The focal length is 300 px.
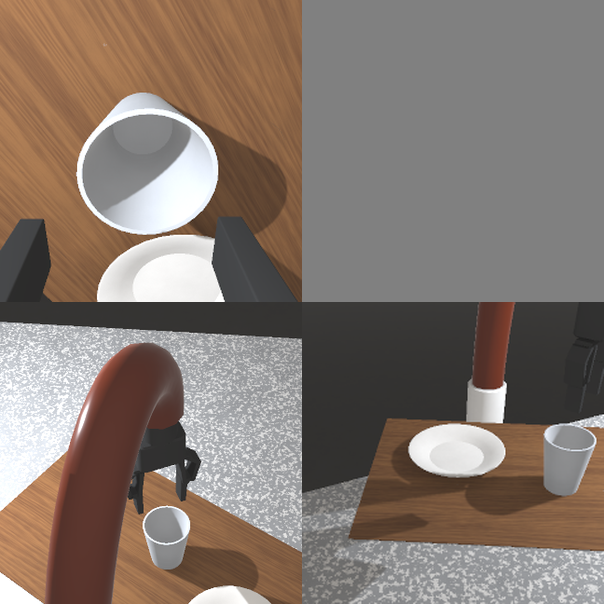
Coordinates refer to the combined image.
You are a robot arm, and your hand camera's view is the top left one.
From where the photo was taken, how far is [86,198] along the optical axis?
0.584 feet

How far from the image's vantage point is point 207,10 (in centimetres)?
23.3

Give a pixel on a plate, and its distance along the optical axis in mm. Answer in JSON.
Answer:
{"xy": [165, 295], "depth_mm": 339}

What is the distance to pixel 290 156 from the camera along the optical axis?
28.4cm

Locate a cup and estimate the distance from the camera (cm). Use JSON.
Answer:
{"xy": [147, 167], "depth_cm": 25.1}

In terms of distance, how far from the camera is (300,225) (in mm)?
315

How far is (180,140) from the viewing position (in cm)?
24.0

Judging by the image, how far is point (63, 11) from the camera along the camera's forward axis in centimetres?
22.7

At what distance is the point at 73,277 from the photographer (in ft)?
1.07
